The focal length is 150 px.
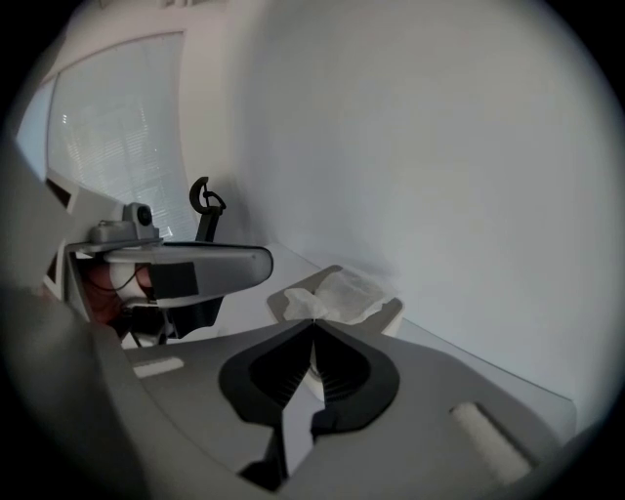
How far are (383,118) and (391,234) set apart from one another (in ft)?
0.564

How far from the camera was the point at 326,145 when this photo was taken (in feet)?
0.796

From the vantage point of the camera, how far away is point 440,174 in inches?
5.27

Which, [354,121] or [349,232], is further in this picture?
[349,232]

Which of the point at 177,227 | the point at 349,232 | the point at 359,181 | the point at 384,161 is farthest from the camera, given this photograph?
the point at 177,227

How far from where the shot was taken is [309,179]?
31.1 cm

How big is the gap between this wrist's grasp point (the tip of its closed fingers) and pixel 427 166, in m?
0.215

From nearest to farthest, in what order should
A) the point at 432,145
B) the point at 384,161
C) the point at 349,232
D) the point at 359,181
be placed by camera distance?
1. the point at 432,145
2. the point at 384,161
3. the point at 359,181
4. the point at 349,232

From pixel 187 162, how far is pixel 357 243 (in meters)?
1.134

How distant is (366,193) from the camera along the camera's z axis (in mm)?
225

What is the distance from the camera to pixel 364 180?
21.7 centimetres

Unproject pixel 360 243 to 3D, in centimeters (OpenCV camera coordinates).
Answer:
(8.8, -0.7, 27.2)

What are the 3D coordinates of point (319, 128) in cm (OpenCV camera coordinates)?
(1.1, -22.7, 23.7)

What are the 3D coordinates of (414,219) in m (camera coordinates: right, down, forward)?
(0.140, -0.039, 0.182)

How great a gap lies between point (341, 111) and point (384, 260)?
264mm

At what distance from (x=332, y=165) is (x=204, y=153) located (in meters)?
1.007

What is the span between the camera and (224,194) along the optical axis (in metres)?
0.871

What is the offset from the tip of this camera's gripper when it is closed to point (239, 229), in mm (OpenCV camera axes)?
(-521, -184, 875)

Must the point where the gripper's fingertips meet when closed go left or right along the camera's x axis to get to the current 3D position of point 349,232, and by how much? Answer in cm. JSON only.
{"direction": "right", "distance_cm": 7.6}

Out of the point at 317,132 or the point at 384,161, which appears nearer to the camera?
the point at 384,161

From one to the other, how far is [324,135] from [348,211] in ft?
0.497

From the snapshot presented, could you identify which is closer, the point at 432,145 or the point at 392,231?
the point at 432,145

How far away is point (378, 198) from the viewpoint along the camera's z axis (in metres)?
0.212

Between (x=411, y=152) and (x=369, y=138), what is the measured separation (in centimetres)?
6.7

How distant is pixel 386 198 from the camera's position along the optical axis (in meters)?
0.203

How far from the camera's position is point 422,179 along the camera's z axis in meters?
0.154
